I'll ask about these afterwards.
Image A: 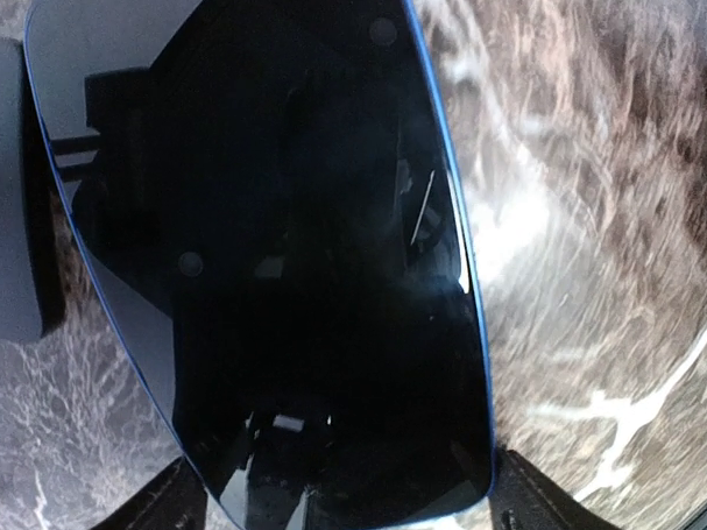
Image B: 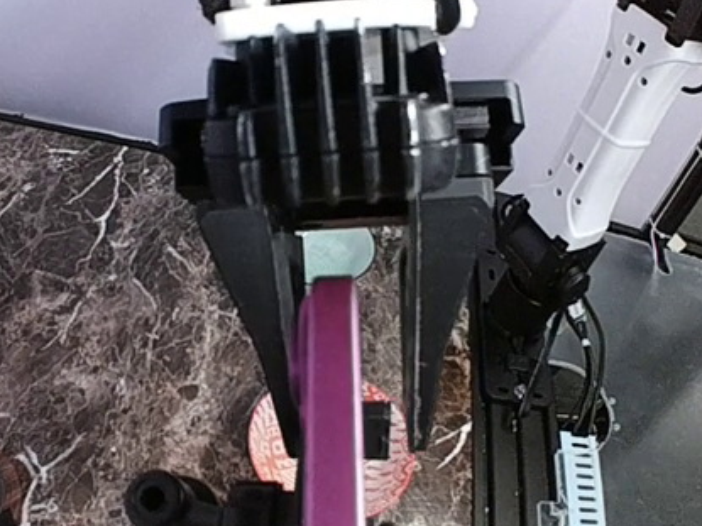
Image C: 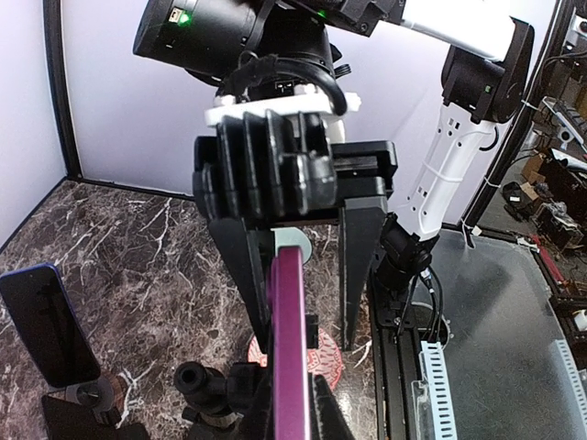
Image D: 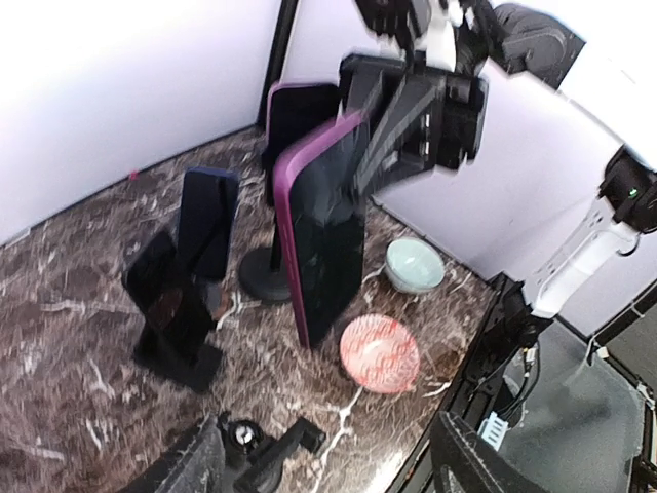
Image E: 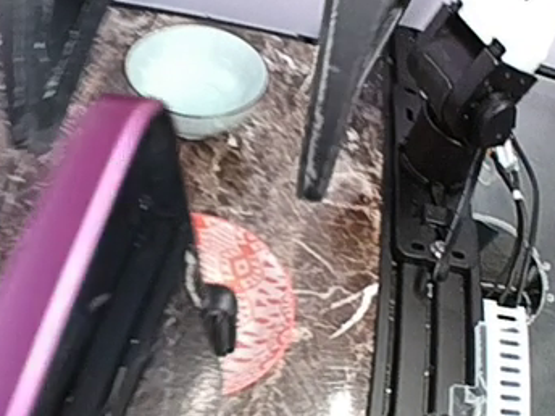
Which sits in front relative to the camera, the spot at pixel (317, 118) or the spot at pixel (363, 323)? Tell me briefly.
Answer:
Pretty sure it's the spot at pixel (317, 118).
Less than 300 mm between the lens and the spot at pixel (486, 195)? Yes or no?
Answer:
No.
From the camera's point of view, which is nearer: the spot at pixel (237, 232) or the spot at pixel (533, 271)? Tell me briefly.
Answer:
The spot at pixel (237, 232) is in front.
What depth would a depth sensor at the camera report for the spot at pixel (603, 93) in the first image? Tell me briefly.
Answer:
Maybe 68 mm.
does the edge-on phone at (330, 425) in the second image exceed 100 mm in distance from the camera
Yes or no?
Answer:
No.
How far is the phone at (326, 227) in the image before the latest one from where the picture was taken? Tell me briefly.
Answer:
174 mm, roughly.
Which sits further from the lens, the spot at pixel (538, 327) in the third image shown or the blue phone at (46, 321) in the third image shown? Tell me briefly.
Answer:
The more distant is the spot at pixel (538, 327) in the third image shown.
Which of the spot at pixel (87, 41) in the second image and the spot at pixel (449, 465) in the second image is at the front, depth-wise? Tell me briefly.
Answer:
It looks like the spot at pixel (449, 465) in the second image is nearer.
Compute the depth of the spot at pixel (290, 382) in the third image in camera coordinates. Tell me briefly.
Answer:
It's roughly 69 mm from the lens.
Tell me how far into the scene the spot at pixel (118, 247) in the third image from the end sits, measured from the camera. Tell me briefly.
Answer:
Around 516 mm.
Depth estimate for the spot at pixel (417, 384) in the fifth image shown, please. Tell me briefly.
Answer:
About 363 mm from the camera.
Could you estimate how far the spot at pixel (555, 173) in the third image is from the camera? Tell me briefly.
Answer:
Maybe 2484 mm.
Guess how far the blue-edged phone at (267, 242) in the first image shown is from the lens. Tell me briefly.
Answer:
The blue-edged phone at (267, 242) in the first image shown sits about 71 mm away.
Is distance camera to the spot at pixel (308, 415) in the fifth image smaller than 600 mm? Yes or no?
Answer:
Yes.
